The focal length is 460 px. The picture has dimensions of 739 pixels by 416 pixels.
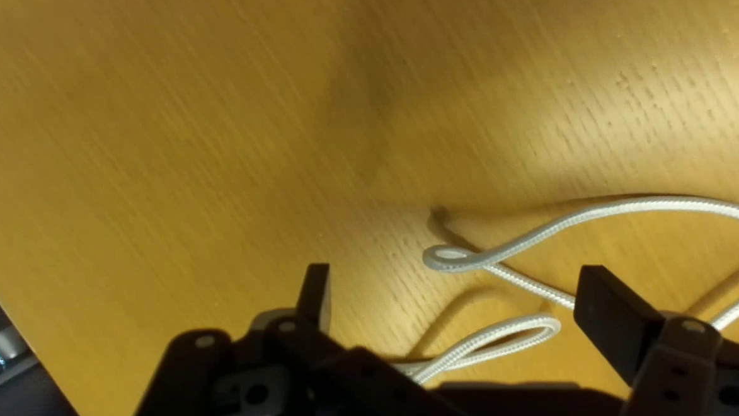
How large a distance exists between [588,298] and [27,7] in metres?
0.291

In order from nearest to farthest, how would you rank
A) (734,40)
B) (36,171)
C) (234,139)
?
1. (734,40)
2. (234,139)
3. (36,171)

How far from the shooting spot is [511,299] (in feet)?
0.752

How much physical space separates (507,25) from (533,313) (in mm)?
135

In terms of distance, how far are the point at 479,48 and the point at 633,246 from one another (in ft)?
0.375

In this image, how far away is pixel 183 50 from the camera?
0.228 meters

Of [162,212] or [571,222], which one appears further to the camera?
[162,212]

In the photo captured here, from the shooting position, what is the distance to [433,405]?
0.080 m

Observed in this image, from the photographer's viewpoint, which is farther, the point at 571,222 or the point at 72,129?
the point at 72,129

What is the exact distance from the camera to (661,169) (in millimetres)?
203

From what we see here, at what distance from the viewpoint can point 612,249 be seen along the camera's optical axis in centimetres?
21.5

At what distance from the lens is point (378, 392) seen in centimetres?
8.4

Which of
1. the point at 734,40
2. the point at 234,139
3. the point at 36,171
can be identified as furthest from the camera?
the point at 36,171

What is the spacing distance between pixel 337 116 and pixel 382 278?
85mm

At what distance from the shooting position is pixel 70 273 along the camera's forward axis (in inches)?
10.74

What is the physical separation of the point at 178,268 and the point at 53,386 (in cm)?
14.0

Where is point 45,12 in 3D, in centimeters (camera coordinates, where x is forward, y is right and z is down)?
(23.5, -16.4, -9.9)

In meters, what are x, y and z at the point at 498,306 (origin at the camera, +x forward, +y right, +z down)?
(0.231, 0.065, 0.050)

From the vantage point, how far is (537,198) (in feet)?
0.706

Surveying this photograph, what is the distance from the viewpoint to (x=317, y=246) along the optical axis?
0.791ft

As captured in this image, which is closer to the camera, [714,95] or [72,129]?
[714,95]

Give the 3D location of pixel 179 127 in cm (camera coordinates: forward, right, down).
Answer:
(23.8, -9.8, -4.1)

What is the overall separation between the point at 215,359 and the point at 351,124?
14.5cm
